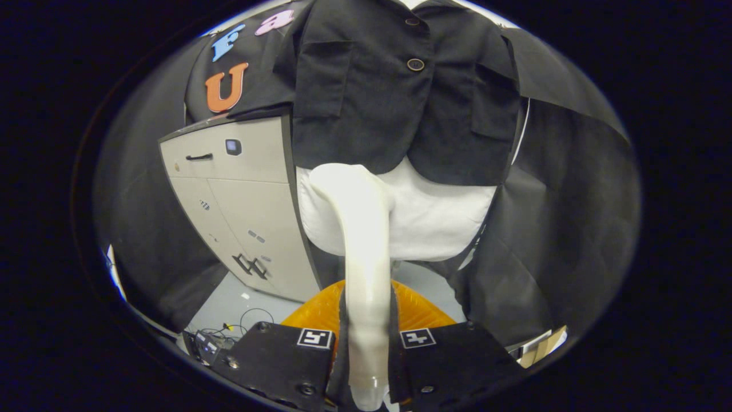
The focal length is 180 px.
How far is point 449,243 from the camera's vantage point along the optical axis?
0.38 m

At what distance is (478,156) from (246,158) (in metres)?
0.43

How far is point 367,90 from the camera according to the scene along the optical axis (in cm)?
20.2

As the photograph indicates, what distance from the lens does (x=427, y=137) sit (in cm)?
25.3

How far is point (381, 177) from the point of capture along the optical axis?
297mm

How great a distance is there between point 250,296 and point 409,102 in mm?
1371

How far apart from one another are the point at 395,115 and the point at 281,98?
0.598ft

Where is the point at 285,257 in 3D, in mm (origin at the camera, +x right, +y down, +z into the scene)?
(-266, 174, 507)

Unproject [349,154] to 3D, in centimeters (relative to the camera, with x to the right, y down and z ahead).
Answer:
(-3.3, -9.1, 26.0)

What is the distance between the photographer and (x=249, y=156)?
0.28 metres

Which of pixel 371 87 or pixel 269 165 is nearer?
pixel 371 87

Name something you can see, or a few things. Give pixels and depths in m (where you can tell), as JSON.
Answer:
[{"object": "white garment steamer", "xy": [365, 269]}, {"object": "black jacket", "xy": [394, 97], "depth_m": 0.208}, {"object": "white mannequin torso", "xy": [435, 221], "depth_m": 0.339}, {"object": "beige cabinet", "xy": [241, 194], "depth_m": 0.349}]

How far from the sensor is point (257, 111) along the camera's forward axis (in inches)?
8.31

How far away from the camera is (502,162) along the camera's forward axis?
0.879ft

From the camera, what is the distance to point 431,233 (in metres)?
0.35

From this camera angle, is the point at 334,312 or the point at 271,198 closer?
the point at 334,312

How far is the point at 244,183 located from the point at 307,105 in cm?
24.1

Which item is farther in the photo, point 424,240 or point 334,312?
point 424,240
